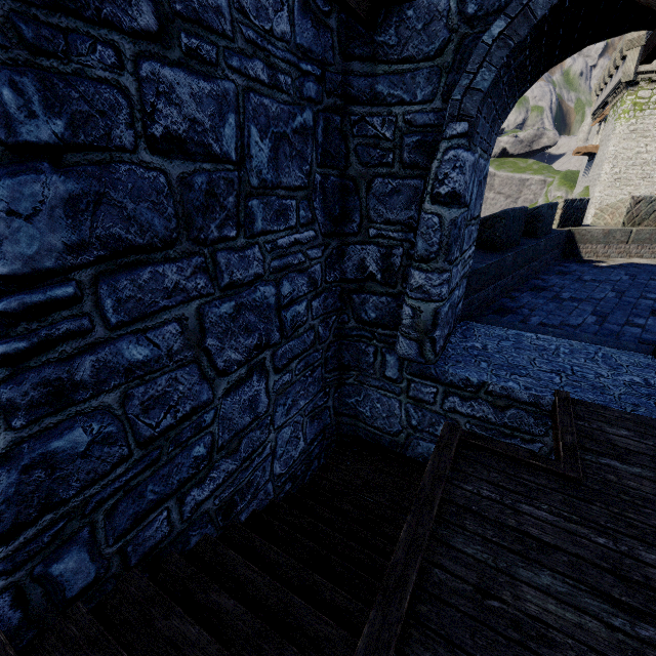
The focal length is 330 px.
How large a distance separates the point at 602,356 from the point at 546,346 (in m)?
0.73

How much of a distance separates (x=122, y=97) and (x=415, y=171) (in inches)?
120

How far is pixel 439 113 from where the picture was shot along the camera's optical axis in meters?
3.62

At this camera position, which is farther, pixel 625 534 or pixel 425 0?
pixel 425 0

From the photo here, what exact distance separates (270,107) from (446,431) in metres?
3.62

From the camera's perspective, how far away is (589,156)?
36.7m

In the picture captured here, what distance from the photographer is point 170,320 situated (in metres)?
2.65

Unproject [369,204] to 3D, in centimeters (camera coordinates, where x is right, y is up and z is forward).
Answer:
(55, 164, 437)

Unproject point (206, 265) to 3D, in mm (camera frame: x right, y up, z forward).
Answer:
(-1053, 538, 2844)

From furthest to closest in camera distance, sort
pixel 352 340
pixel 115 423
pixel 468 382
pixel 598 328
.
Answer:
1. pixel 598 328
2. pixel 352 340
3. pixel 468 382
4. pixel 115 423

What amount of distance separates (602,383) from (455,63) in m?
4.29

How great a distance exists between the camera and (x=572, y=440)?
331 centimetres

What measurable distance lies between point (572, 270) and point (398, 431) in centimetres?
874

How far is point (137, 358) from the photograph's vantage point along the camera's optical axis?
2475 millimetres

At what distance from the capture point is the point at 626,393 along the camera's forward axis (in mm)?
4156

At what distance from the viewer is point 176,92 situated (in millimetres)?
2312

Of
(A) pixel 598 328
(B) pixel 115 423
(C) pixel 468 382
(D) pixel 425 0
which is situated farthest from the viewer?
(A) pixel 598 328

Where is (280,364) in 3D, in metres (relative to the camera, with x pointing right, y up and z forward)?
(-0.60, -0.46, 4.14)

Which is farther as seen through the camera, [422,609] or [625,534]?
[625,534]

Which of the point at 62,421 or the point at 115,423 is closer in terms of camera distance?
the point at 62,421

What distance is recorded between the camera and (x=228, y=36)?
2.56 metres

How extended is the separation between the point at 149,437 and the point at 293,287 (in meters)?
2.21

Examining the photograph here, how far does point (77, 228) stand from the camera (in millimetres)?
1969
